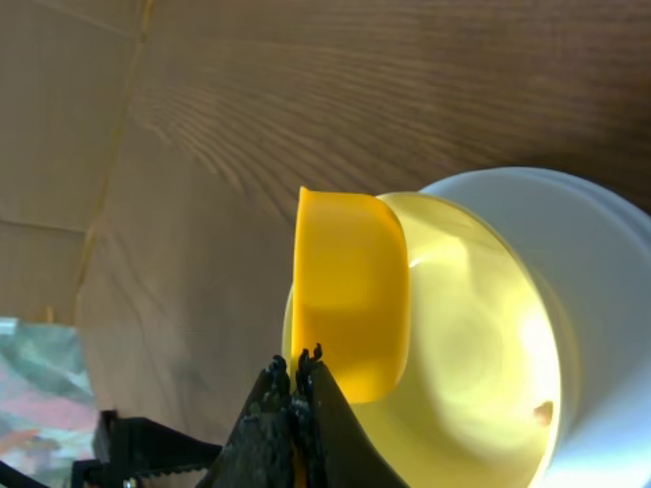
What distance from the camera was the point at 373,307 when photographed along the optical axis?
113 millimetres

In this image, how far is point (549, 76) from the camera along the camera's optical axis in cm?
22.0

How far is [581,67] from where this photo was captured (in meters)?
0.210

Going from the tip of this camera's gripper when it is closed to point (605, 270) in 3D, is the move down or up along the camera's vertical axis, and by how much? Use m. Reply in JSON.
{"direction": "up", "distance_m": 0.025}

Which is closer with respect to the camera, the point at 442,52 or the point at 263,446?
the point at 263,446

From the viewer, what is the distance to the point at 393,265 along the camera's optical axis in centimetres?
11.7

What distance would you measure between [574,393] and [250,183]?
0.319 metres

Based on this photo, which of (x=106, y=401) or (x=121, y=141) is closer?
(x=106, y=401)

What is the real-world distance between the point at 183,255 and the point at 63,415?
75.0 cm

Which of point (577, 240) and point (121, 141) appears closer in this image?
point (577, 240)

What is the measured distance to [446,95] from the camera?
26.2 cm

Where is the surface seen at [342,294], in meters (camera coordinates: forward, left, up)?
(0.111, -0.004, -0.013)

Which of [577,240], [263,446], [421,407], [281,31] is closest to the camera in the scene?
[263,446]

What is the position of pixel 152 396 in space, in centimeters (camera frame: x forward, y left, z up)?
(51.7, 21.1, -18.6)

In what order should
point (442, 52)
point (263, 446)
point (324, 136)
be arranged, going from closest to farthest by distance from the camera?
point (263, 446), point (442, 52), point (324, 136)

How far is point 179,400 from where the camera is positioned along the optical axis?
46.3 cm

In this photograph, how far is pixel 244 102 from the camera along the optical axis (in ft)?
1.452

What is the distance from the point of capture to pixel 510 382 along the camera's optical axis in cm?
16.6

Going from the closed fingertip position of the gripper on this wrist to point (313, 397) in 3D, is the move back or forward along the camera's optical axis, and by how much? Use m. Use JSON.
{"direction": "back", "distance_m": 0.018}

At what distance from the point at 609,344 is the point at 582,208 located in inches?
1.89

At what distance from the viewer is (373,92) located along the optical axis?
1.005 ft

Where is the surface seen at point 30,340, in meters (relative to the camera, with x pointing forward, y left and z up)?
(0.861, 0.619, -0.204)

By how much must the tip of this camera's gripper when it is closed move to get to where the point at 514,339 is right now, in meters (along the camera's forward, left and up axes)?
(0.073, -0.078, 0.000)

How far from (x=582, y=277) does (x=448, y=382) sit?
0.207 ft

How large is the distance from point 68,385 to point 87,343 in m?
0.266

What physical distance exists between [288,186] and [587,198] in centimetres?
23.8

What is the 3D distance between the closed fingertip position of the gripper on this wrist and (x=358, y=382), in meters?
0.024
